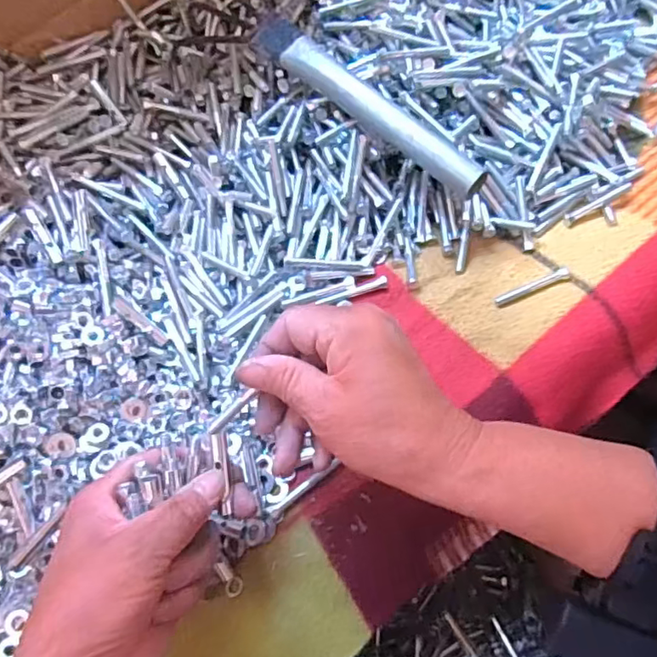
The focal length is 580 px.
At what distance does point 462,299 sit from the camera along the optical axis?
42.9cm

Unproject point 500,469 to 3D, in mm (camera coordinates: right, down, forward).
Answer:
(78, 64, 254)

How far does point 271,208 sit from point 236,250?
0.04 m

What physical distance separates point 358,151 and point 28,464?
0.32 metres

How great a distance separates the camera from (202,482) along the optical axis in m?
0.31

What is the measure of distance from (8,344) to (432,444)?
0.31 meters

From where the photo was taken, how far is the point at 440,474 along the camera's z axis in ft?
0.84

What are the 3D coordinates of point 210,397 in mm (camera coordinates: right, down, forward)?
(-81, 48, 404)

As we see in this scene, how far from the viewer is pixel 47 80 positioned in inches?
19.82

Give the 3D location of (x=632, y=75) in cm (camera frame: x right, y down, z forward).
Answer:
(26.8, -22.3, 50.1)

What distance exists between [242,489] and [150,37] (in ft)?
1.40

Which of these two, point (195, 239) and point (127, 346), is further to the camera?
point (195, 239)

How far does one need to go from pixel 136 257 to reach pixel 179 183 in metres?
0.07

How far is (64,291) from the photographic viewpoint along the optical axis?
416 mm

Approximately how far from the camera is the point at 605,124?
0.48 metres

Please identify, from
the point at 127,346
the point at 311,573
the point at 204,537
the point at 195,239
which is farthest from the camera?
the point at 195,239

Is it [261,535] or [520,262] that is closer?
[261,535]

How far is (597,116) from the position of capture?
18.87 inches

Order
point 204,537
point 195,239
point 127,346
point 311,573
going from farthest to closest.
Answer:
point 195,239, point 127,346, point 311,573, point 204,537

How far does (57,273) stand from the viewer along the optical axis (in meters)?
0.42

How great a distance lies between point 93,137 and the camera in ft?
1.55

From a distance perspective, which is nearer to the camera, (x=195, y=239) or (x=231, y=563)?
(x=231, y=563)

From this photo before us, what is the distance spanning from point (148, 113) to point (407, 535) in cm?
39.7
